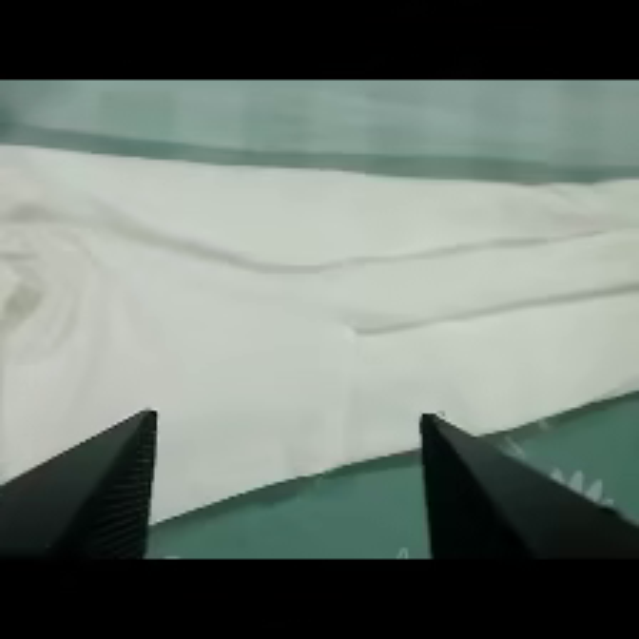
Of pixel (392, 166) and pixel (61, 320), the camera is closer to pixel (61, 320).
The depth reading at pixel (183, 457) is 14.2 inches.
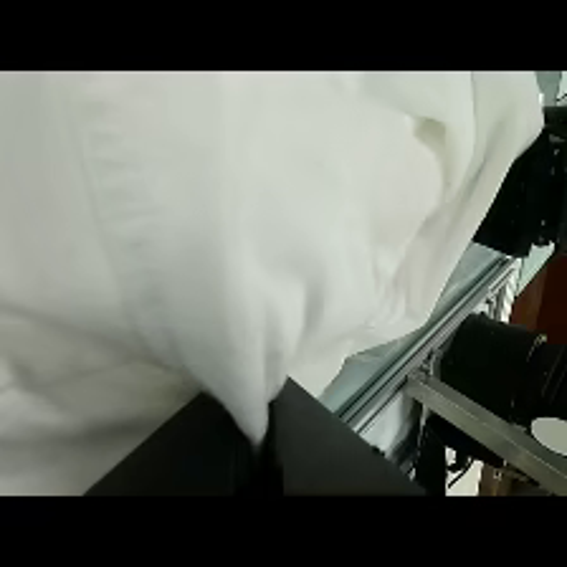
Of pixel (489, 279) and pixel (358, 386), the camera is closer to pixel (358, 386).
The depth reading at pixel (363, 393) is 19.0 inches.
